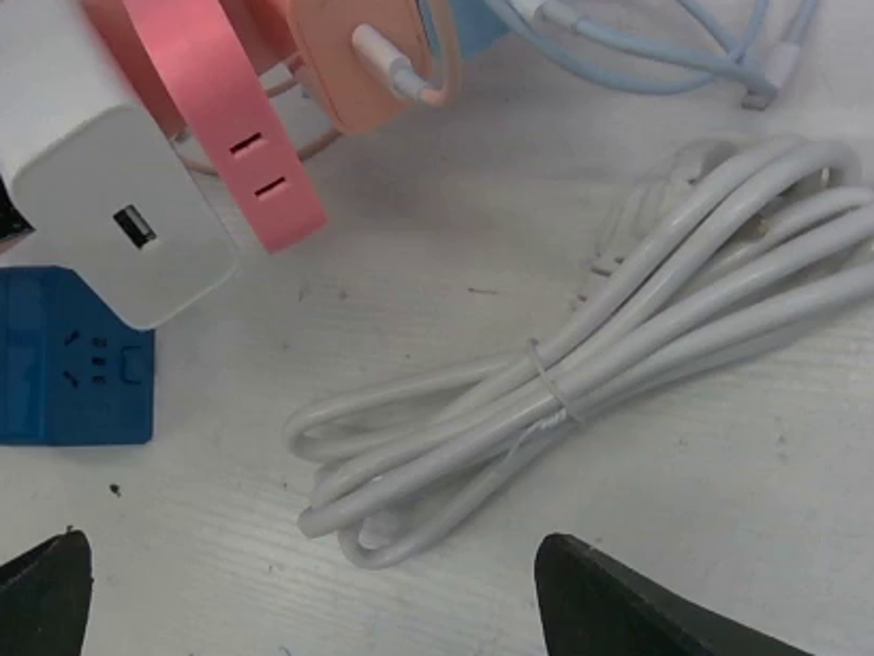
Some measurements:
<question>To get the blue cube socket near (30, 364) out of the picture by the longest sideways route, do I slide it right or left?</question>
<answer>Right</answer>
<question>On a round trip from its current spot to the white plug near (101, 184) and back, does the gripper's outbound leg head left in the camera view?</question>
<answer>Yes</answer>
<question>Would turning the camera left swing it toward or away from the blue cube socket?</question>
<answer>Toward</answer>
